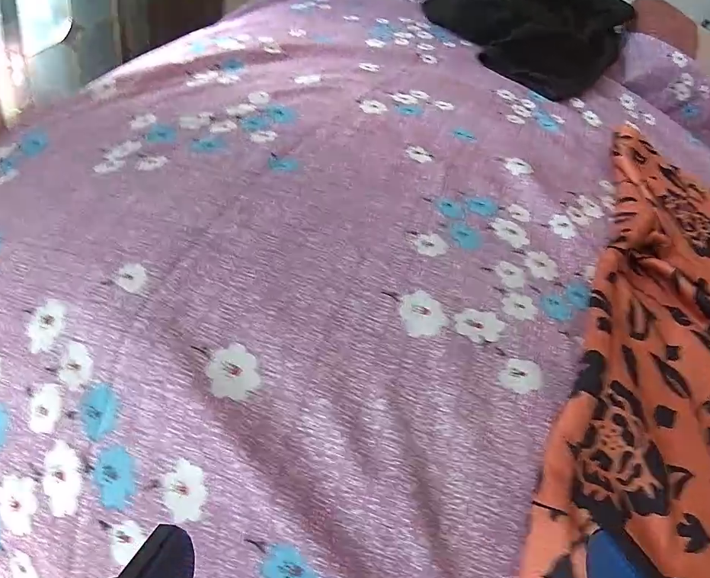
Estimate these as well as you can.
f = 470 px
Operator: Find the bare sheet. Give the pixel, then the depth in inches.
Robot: (x=253, y=267), 8.7 inches
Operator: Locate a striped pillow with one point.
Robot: not in the image
